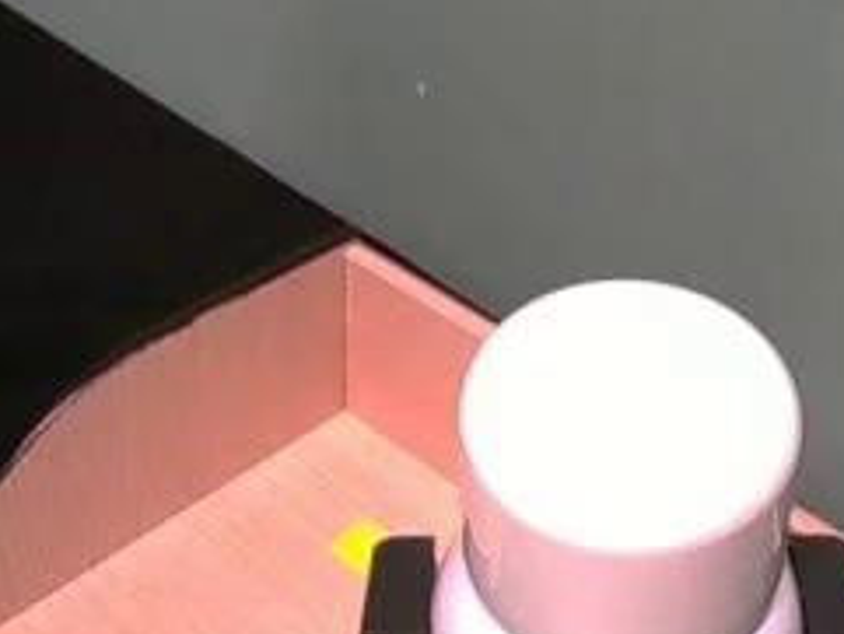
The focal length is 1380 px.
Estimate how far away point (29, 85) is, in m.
0.690
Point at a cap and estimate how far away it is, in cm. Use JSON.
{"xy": [628, 432], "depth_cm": 13.1}
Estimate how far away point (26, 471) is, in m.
0.296
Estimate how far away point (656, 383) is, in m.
0.136
